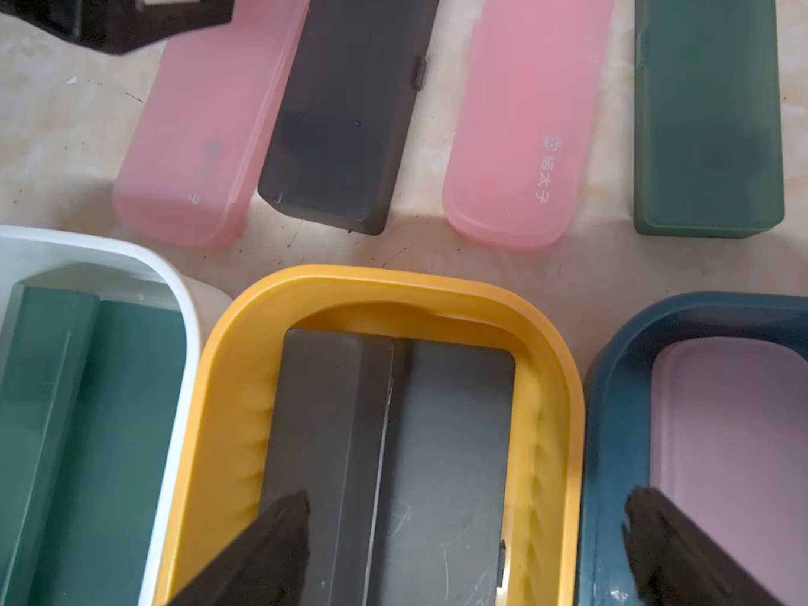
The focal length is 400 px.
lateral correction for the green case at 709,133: right
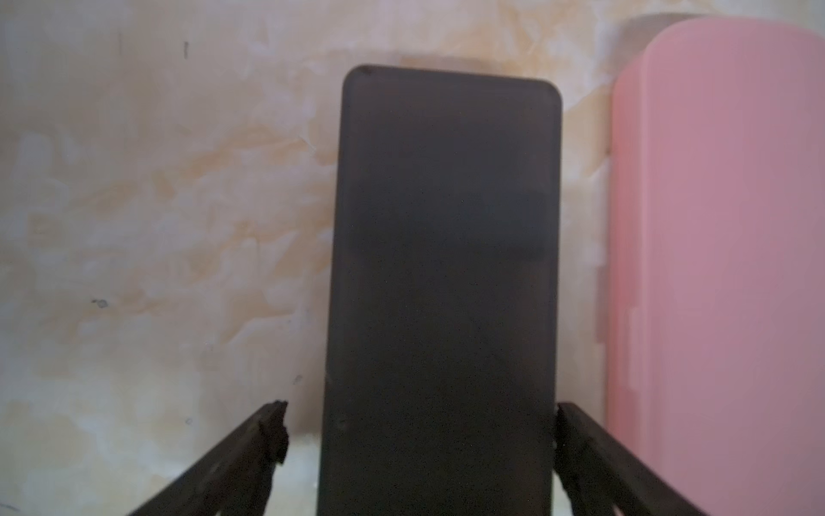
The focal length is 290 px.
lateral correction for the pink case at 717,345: right
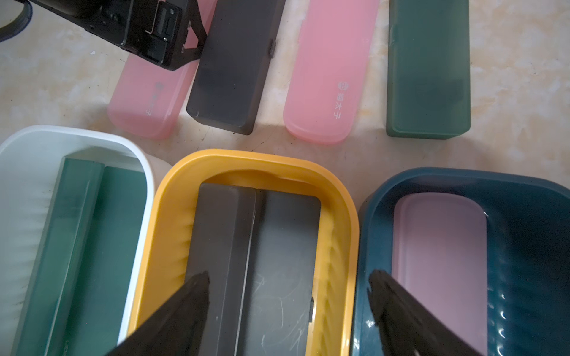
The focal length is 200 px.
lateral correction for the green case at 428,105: right
